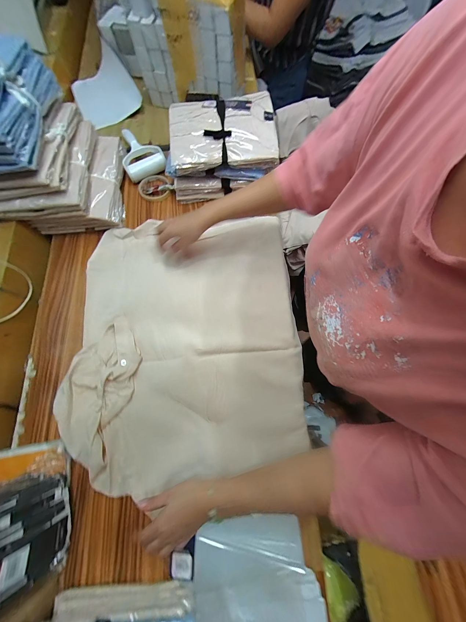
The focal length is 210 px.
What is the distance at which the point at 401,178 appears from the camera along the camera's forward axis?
0.173m

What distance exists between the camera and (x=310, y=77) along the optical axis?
1087mm

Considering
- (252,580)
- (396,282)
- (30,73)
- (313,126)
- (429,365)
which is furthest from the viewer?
(313,126)

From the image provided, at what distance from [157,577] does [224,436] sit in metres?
0.256

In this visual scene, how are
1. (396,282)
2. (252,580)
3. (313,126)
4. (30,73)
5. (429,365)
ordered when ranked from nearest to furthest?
(429,365)
(396,282)
(252,580)
(30,73)
(313,126)

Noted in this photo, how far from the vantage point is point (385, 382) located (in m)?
0.201

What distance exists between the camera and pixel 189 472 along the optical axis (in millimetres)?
412

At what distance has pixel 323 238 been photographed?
26.8cm

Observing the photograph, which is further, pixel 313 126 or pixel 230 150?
pixel 313 126

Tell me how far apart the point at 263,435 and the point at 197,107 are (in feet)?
2.558

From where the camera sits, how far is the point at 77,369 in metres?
0.449

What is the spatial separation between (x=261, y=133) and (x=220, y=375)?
1.892 feet

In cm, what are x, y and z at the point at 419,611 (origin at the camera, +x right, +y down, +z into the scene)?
(33.1, 53.3, 37.1)

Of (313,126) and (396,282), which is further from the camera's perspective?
(313,126)

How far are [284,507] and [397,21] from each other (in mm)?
2086

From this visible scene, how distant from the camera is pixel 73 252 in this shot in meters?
0.555

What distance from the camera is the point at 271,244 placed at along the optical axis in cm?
54.6

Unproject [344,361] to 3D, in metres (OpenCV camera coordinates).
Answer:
(0.132, 0.059, 0.248)

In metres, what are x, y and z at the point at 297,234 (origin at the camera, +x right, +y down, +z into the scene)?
(0.253, -0.301, 0.829)

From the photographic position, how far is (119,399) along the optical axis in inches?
17.46

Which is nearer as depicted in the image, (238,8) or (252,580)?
(252,580)

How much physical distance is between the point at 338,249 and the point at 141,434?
484mm

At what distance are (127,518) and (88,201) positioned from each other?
2.287 ft
